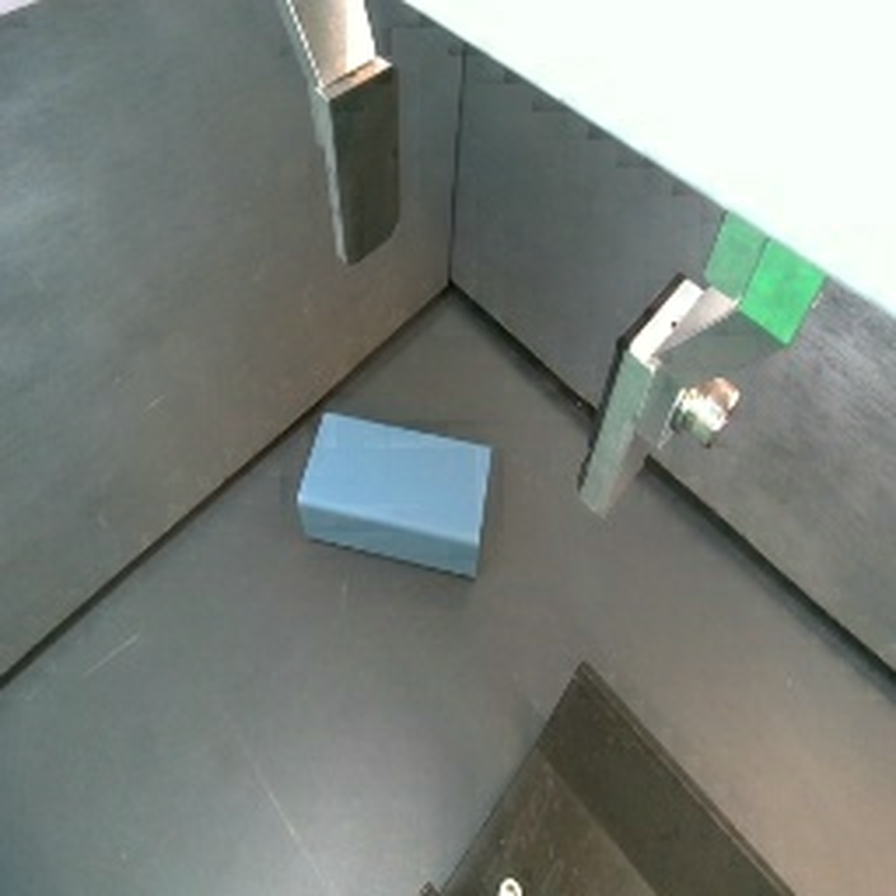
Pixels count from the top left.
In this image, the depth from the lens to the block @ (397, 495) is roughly 29.8 cm.
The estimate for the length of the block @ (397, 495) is 9.9 cm.
